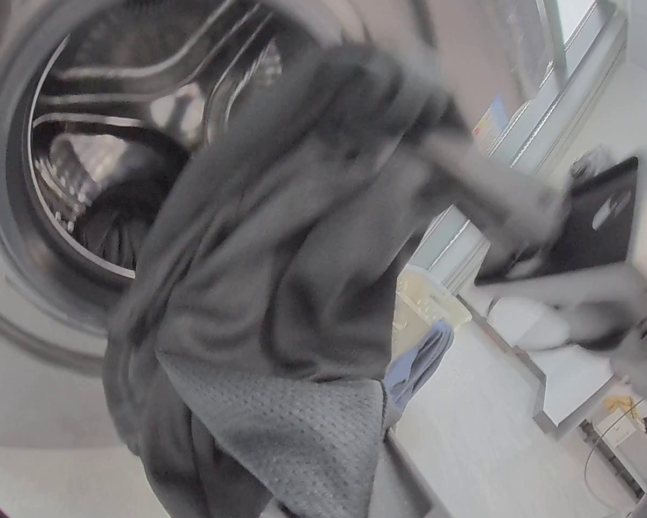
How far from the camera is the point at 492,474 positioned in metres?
0.74

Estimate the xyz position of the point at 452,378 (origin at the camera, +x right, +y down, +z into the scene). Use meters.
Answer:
(0.617, 0.580, 1.192)

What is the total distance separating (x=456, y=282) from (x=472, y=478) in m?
1.61

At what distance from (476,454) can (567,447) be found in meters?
1.26

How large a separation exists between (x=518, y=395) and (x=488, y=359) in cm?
32.6

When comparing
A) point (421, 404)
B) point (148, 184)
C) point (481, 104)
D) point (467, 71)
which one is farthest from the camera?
point (421, 404)

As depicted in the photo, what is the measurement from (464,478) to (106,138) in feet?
4.03

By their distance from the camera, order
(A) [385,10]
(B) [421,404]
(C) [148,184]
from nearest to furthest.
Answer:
(A) [385,10], (C) [148,184], (B) [421,404]

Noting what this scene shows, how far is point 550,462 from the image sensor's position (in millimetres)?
975

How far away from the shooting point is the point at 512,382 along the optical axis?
1580 millimetres

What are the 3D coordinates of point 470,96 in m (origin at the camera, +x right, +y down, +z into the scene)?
(0.153, -0.176, 0.248)

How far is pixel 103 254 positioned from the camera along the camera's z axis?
342 millimetres

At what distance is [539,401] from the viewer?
1.44 m

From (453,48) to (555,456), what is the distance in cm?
197.3

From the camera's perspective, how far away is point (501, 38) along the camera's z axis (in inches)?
8.02

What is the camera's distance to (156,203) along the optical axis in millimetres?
435

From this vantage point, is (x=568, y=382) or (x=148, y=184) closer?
(x=148, y=184)

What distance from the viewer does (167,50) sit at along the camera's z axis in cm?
31.7

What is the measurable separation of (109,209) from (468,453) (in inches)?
48.40

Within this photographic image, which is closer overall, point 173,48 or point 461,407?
point 173,48

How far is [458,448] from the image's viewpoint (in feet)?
2.58

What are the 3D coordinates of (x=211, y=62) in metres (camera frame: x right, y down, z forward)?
(-0.172, -0.292, 0.353)
